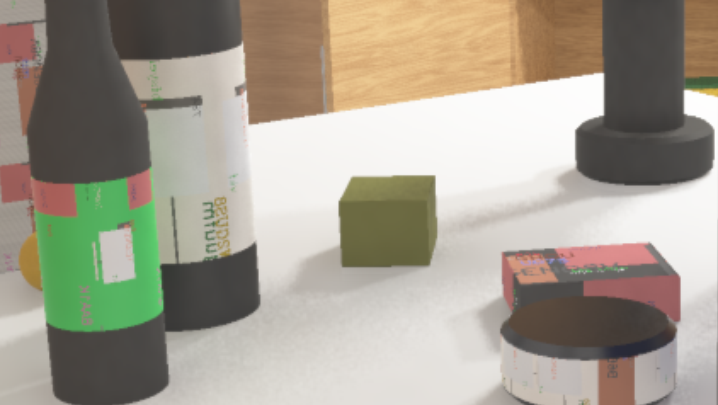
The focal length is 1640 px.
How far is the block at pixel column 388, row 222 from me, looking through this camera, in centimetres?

roughly 101.7 cm

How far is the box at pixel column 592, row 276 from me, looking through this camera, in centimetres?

roughly 89.7 cm

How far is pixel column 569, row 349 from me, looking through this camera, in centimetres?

roughly 76.7 cm

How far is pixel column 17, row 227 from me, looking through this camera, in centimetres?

roughly 105.0 cm

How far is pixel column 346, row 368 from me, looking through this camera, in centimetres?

roughly 85.3 cm

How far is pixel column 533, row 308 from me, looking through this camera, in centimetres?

roughly 82.3 cm

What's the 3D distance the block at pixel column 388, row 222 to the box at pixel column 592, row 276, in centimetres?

roughly 16.4 cm

